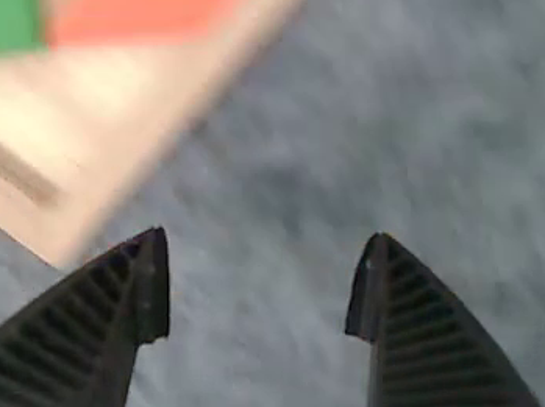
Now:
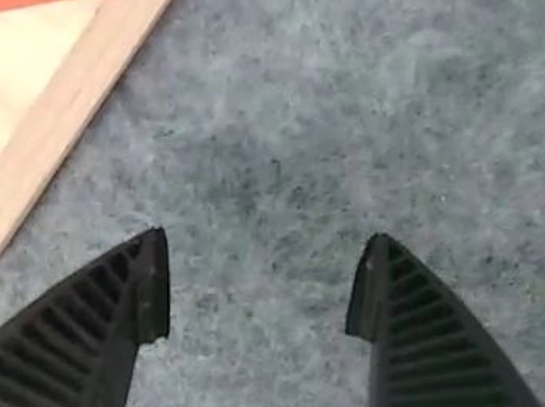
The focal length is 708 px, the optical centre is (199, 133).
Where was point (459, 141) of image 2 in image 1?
[483, 184]
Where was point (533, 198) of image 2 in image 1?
[542, 239]
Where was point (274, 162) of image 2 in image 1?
[319, 191]
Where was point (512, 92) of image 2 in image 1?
[535, 147]
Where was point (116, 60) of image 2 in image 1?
[192, 93]
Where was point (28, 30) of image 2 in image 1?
[115, 58]
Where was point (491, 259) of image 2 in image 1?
[500, 291]
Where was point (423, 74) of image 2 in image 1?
[458, 125]
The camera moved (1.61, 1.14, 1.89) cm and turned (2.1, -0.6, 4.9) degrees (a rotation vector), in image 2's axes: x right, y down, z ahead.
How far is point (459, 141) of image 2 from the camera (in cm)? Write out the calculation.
Match in image 1: (483, 184)
Lens distortion: small
Without the rotation = (483, 184) rotated by (-2.1, 0.6, -4.9) degrees = (497, 185)
Disparity in y = 185 - 141 = 44 px
Pixels from centre = 185 - 133 = 52 px
Depth = (focal length * move down - pixels from centre * move ahead) / disparity = (708 * 1.14 - 52 * 1.89) / 44 = (807.12 - 98.28) / 44 = 708.84 / 44 = 16.1 cm
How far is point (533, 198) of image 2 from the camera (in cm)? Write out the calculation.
Match in image 1: (542, 239)
Lens distortion: small
Without the rotation = (542, 239) rotated by (-2.1, 0.6, -4.9) degrees = (562, 236)
Disparity in y = 236 - 198 = 38 px
Pixels from centre = 236 - 133 = 103 px
Depth = (focal length * move down - pixels from centre * move ahead) / disparity = (708 * 1.14 - 103 * 1.89) / 38 = (807.12 - 194.67) / 38 = 612.45 / 38 = 16.1 cm
